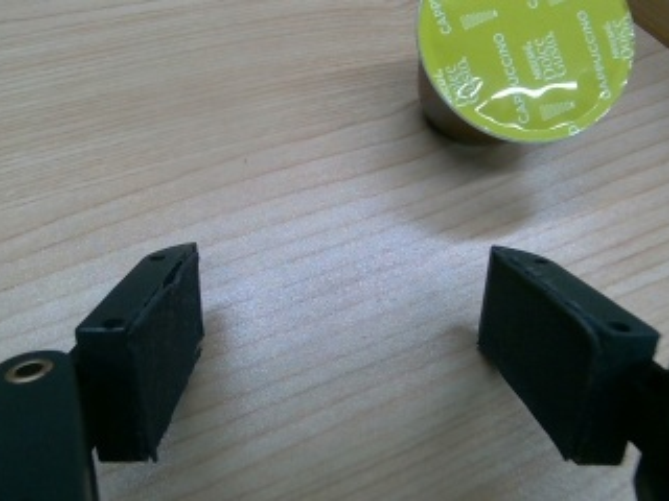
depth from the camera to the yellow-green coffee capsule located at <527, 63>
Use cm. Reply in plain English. About 11.2 centimetres.
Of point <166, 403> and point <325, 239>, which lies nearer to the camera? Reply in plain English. Point <166, 403> is the nearer one.
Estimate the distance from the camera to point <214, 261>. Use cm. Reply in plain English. About 11.6 centimetres.
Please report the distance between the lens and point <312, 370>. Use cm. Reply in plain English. Point <312, 370> sits about 10.4 centimetres away.
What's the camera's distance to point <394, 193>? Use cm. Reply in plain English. It's about 13.1 centimetres away.
